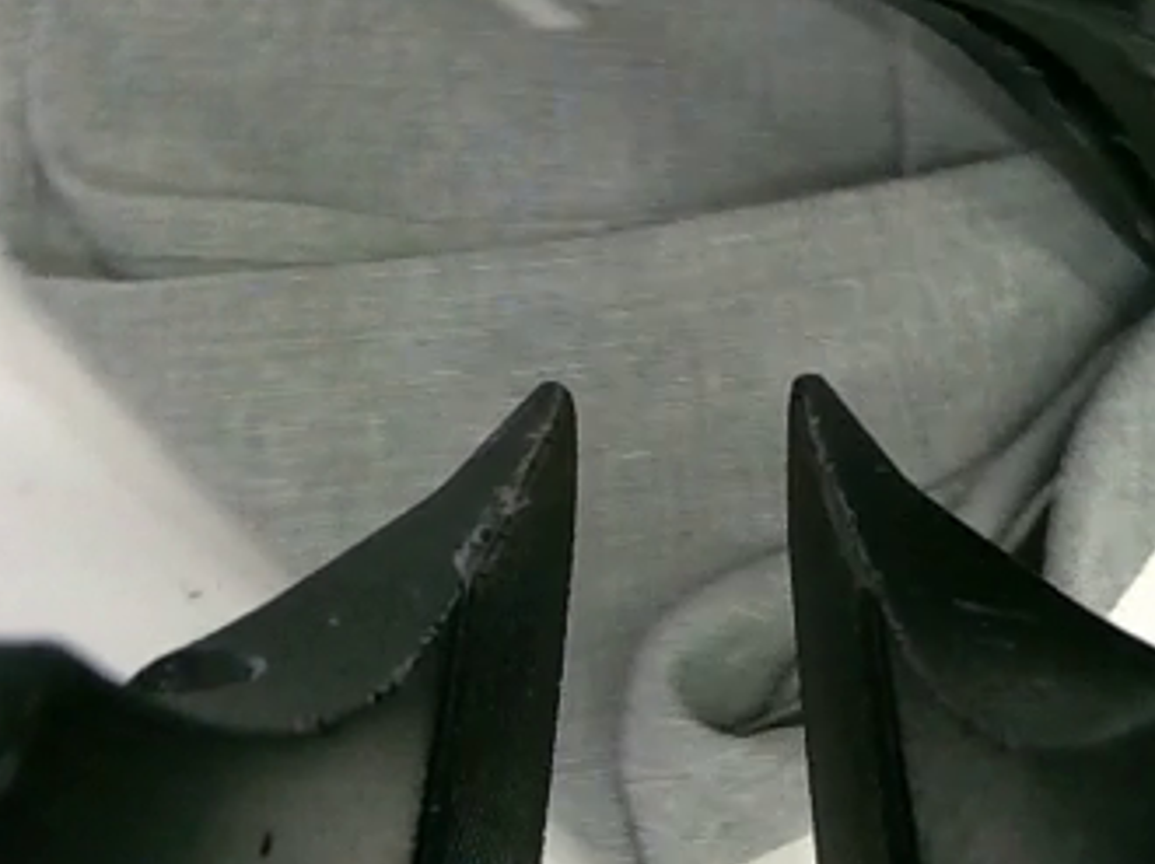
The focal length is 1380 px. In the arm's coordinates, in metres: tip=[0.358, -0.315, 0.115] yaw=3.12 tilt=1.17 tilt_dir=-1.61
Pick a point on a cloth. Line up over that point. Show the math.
Cloth: pixel (327, 208)
Going straight down, the gripper lands at: (656, 504)
Error right in the picture ≈ -0.060 m
Error up in the picture ≈ 0.052 m
Picture right, in the arm's axes = (cos(yaw), sin(yaw)) = (cos(3.12), sin(3.12)) = (-1.000, 0.022)
Picture up, in the arm's axes = (-sin(yaw), cos(yaw)) = (-0.022, -1.000)
Move = error right × picture right + error up × picture up = -0.060 × (-1.000, 0.022) + 0.052 × (-0.022, -1.000) = (0.059, -0.053) m
Goal = tip + move = (0.358, -0.315) + (0.059, -0.053) = (0.417, -0.368) m
Distance to move = √(0.059² + (-0.053)²) = 0.079 m
Lined up to begin with (within 0.02 m)? 0.079 ≥ 0.02, so no
